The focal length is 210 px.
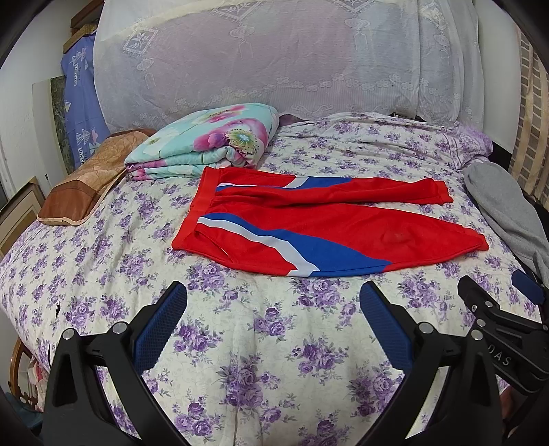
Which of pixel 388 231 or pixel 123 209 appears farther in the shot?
pixel 123 209

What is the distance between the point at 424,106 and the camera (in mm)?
592

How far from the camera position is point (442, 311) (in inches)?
8.36

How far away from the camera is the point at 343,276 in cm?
29.0

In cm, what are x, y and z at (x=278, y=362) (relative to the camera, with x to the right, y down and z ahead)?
(0.7, 15.3, 20.0)

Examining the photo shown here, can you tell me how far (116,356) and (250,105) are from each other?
82.7cm

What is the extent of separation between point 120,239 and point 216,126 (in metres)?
0.410

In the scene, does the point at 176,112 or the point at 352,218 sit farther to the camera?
the point at 176,112

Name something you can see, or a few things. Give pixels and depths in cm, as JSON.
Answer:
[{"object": "red pants", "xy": [319, 230], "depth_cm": 37.0}, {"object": "bed", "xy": [103, 261], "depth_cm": 31.0}, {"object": "folded floral blanket", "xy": [209, 144], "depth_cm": 49.1}]

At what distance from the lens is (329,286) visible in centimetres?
28.1

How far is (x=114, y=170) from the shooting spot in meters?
0.557

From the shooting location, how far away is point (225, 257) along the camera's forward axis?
31.0 cm

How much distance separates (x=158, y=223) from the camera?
0.396 metres

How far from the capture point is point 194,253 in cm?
32.8

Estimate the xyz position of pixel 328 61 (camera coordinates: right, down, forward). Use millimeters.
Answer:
(215, -626, 604)

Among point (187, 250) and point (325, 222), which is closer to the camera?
point (187, 250)

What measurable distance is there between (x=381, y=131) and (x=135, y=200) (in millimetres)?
825

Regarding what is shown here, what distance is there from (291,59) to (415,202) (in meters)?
0.672
